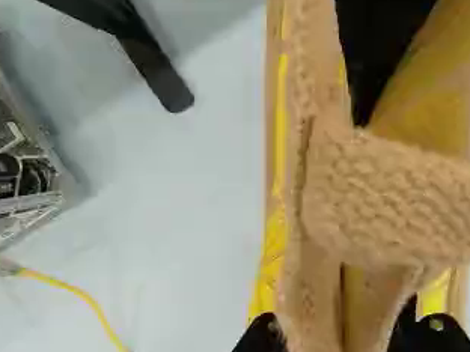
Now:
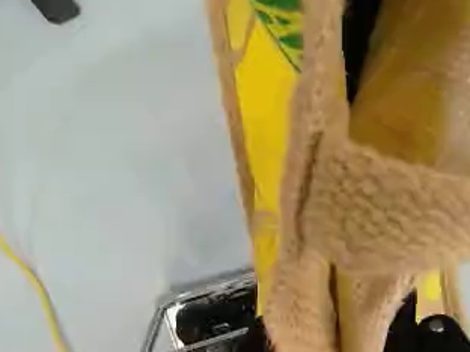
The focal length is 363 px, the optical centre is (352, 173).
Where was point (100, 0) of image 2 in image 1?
[212, 90]
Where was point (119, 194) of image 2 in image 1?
[216, 281]
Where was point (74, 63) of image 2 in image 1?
[186, 150]
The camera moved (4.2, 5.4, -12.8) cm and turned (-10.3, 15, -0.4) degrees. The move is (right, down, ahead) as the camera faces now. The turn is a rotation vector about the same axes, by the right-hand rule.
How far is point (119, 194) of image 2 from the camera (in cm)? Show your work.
Match in image 1: (216, 281)
Lens distortion: small
Without the rotation = (216, 281) rotated by (10.3, -15, 0.4) degrees = (100, 222)
Parallax in y = 222 - 194 = 28 px
Pixels from centre = 222 - 173 = 49 px
Depth = (focal length × move down - pixels from centre × move ahead) / parallax = (363 × 5.4 - 49 × (-12.8)) / 28 = (1960.2 - (-627.2)) / 28 = 2587.4 / 28 = 92.4 cm
